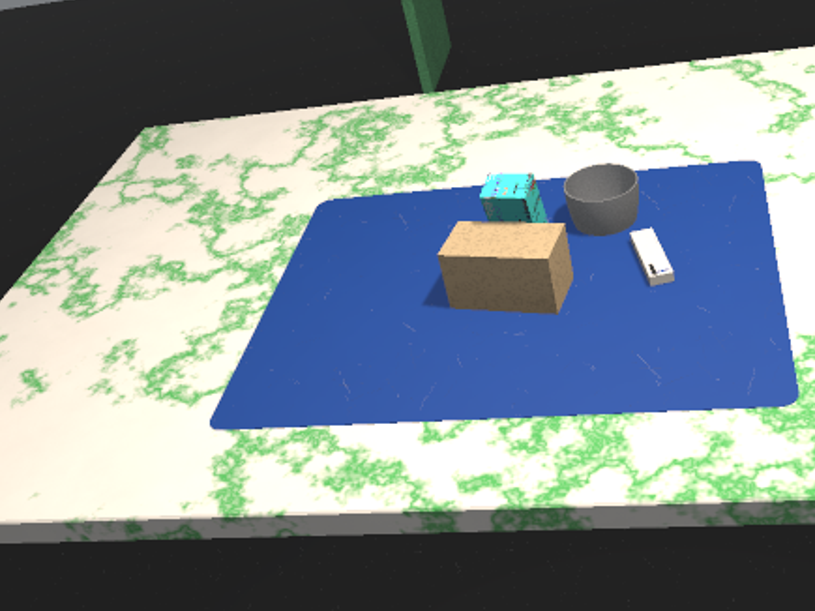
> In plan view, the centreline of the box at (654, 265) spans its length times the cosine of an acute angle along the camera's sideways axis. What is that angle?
87°.
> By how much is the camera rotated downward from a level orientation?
34°.
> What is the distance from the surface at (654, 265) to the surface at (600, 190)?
16.1 centimetres.
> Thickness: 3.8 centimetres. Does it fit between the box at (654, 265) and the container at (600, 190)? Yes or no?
No.
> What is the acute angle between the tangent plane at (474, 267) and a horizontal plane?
89°.
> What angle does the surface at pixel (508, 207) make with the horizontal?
78°.
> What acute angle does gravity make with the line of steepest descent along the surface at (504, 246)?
90°.
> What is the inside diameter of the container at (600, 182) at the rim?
7.6 centimetres.
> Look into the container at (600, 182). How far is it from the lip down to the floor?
4.4 centimetres.
